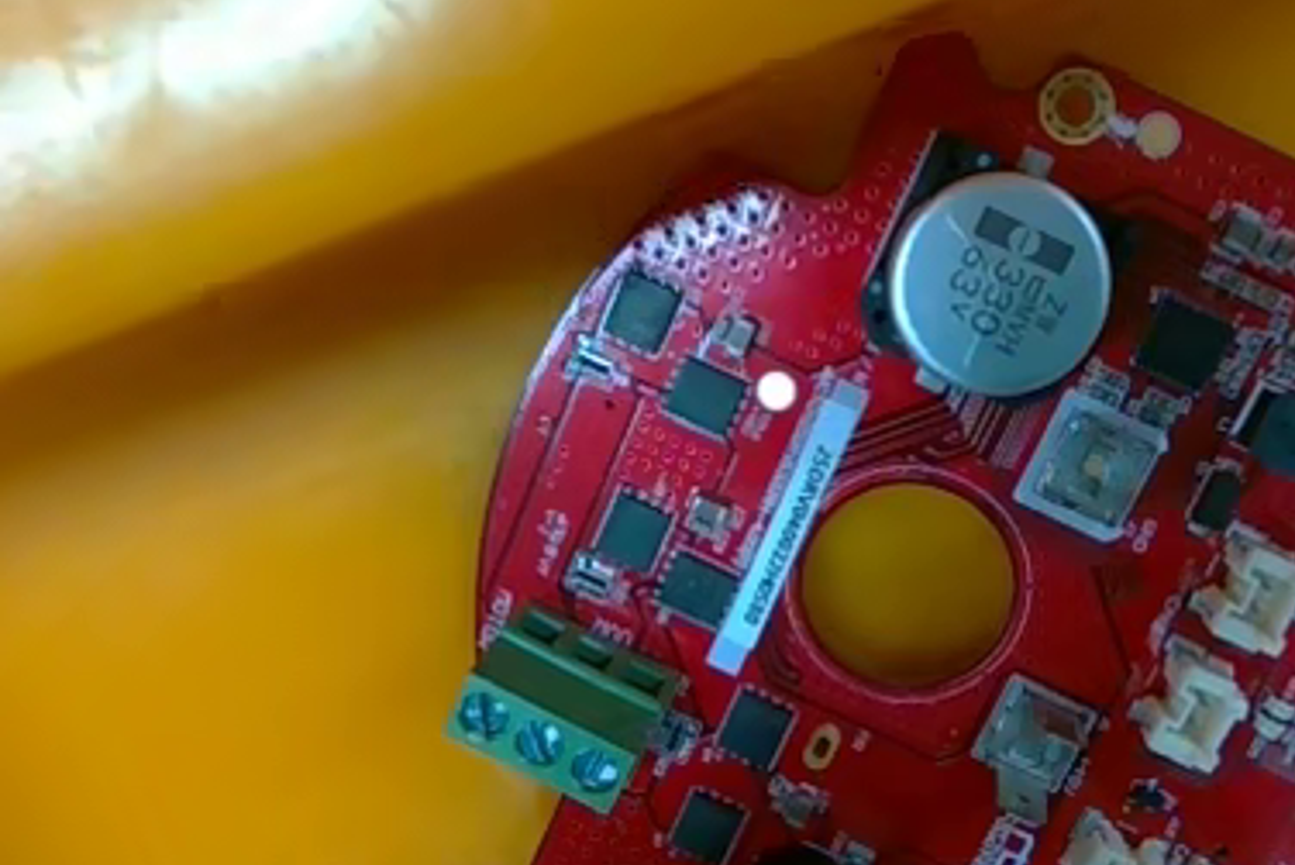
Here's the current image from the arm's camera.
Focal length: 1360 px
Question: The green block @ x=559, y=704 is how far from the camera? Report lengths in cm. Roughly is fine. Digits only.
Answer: 11

